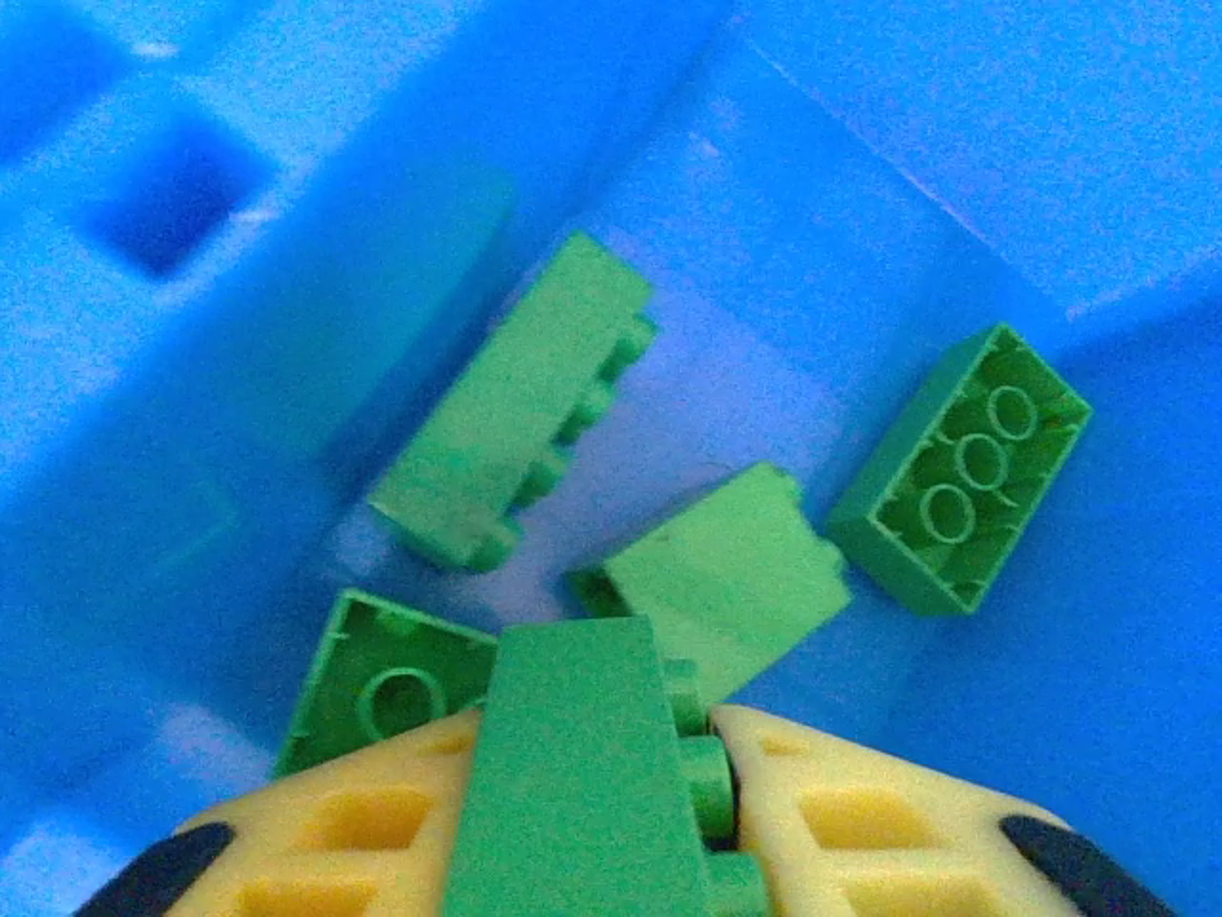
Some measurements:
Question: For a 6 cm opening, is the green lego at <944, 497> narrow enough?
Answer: yes

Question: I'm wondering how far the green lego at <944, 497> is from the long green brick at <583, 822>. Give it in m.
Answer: about 0.135 m

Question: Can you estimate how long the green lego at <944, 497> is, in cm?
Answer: about 6.5 cm

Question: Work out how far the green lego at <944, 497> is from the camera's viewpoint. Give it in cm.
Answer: about 16.4 cm

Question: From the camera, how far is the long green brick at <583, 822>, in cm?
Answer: about 5.4 cm

